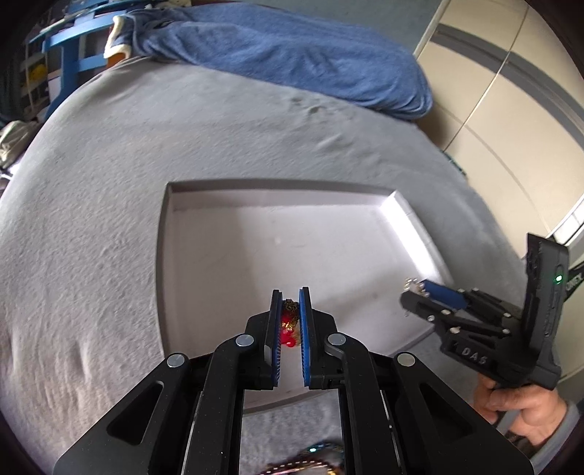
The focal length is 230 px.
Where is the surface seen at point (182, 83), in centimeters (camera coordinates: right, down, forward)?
(-27.7, -39.9, 41.6)

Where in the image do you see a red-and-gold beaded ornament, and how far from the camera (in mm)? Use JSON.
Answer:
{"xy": [288, 322], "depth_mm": 116}

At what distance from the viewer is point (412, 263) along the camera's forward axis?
0.874 ft

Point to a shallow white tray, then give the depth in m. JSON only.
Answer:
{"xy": [402, 208], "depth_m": 0.285}

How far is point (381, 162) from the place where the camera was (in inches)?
17.21

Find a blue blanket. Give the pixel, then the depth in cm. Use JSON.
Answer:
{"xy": [292, 62], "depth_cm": 62.1}

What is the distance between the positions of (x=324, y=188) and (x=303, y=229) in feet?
0.180

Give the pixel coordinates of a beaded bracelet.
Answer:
(307, 464)

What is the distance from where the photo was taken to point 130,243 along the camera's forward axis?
0.168m

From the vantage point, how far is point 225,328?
156 mm

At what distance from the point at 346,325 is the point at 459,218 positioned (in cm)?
43.7

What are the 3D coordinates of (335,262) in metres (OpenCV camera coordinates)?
(0.045, 0.021, 0.227)

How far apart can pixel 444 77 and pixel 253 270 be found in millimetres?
1897

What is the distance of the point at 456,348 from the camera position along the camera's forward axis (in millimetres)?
109

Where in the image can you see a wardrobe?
(511,110)

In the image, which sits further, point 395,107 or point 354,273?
point 395,107

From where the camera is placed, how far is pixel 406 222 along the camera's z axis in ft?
0.920

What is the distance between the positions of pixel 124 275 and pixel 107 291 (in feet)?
0.072

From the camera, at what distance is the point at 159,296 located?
0.406 ft

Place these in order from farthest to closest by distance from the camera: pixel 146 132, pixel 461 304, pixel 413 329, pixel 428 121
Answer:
pixel 428 121
pixel 146 132
pixel 413 329
pixel 461 304

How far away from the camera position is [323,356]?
7.2 cm

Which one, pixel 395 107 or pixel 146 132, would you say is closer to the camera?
pixel 146 132
